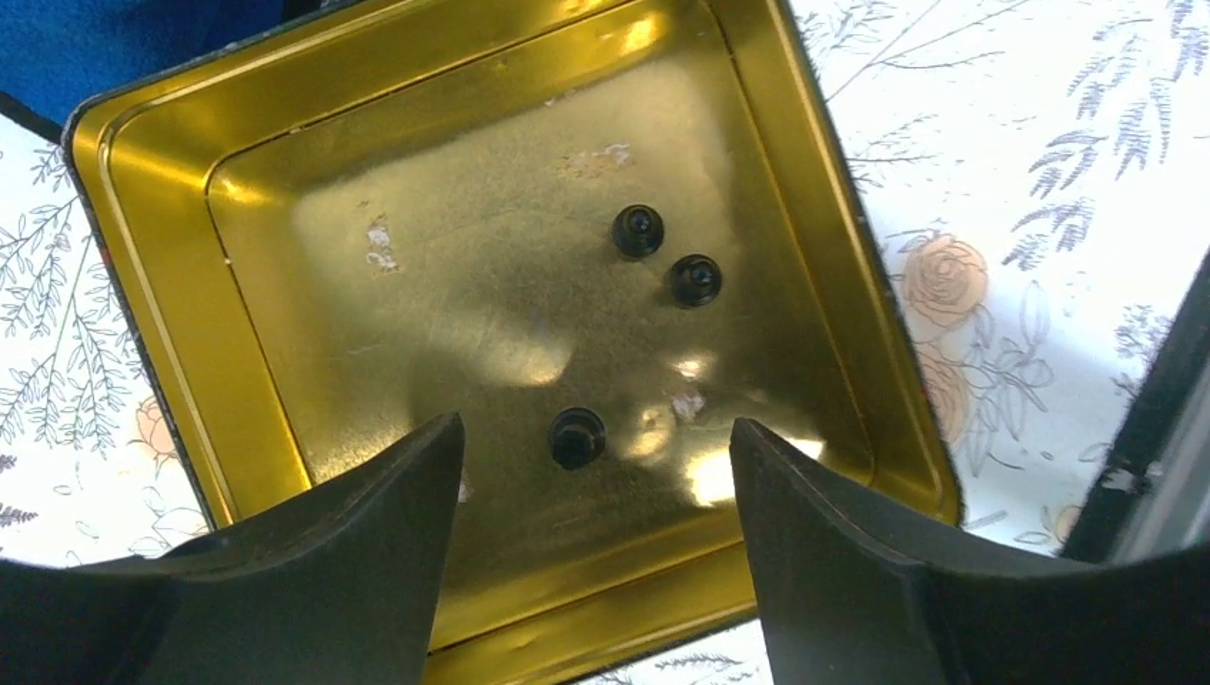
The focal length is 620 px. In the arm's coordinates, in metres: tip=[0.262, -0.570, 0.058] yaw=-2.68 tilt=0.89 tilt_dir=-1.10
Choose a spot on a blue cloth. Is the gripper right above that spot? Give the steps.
Blue cloth: pixel (82, 46)
Spot straight below the gripper: (601, 411)
Offset right in the image ≈ -0.135 m
Offset up in the image ≈ 0.097 m
Image right, in the arm's axes = (cos(yaw), sin(yaw)) = (cos(-2.68), sin(-2.68)) = (-0.895, -0.445)
Image up, in the arm's axes = (-sin(yaw), cos(yaw)) = (0.445, -0.895)
Move = offset right * image right + offset up * image up = -0.135 * (-0.895, -0.445) + 0.097 * (0.445, -0.895) = (0.164, -0.027) m
Target = tip + move = (0.262, -0.570) + (0.164, -0.027) = (0.426, -0.597) m
Length of the move = sqrt(0.164^2 + (-0.027)^2) = 0.166 m
Lined up (within 0.02 m)? 0.166 >= 0.02, so no
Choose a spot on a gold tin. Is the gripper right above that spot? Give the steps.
Gold tin: pixel (358, 186)
Spot straight below the gripper: (601, 411)
Offset right in the image ≈ -0.076 m
Offset up in the image ≈ 0.070 m
Image right, in the arm's axes = (cos(yaw), sin(yaw)) = (cos(-2.68), sin(-2.68)) = (-0.895, -0.445)
Image up, in the arm's axes = (-sin(yaw), cos(yaw)) = (0.445, -0.895)
Move = offset right * image right + offset up * image up = -0.076 * (-0.895, -0.445) + 0.070 * (0.445, -0.895) = (0.099, -0.029) m
Target = tip + move = (0.262, -0.570) + (0.099, -0.029) = (0.361, -0.599) m
Length of the move = sqrt(0.099^2 + (-0.029)^2) = 0.103 m
Lined up (within 0.02 m)? 0.103 >= 0.02, so no
